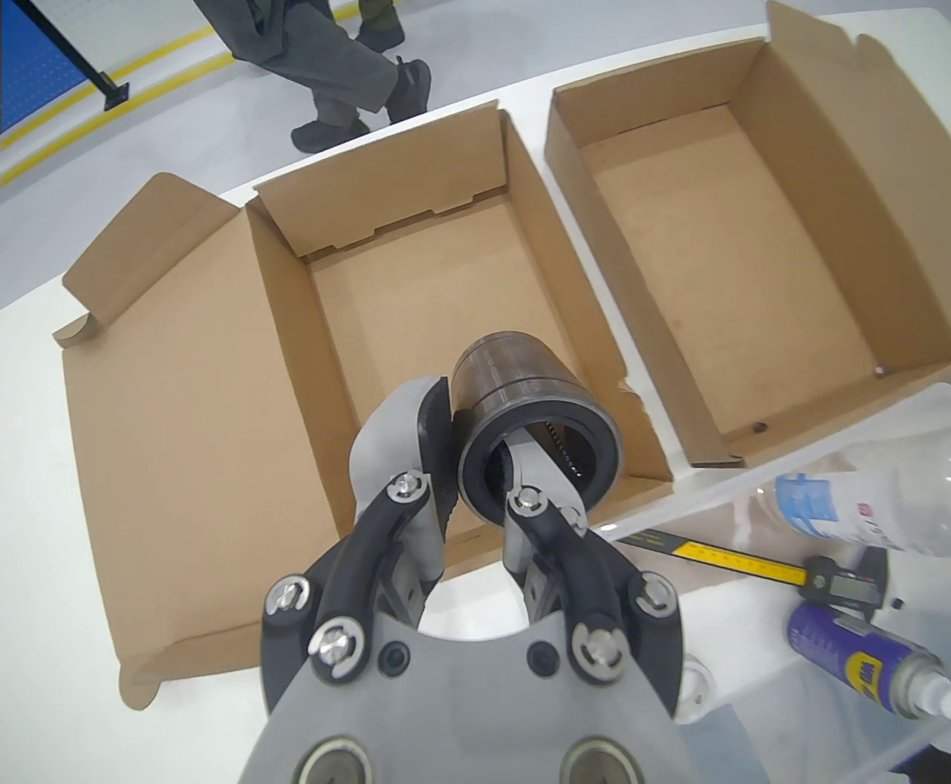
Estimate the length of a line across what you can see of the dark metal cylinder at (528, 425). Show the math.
Real size ≈ 5.3 cm
Opposite edges: (455, 432), (612, 419)
Size in the image = √((612 - 455)² + (432 - 419)²) = 158 px
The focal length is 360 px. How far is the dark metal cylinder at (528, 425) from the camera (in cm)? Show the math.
Depth = focal length × real size / size in the image = 360 × 5.3 / 158 = 12.1 cm
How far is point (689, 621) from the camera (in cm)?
26.9
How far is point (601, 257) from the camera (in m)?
0.30
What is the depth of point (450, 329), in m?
0.32
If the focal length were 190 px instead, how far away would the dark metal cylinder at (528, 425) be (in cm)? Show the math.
Depth = focal length × real size / size in the image = 190 × 5.3 / 158 = 6.4 cm
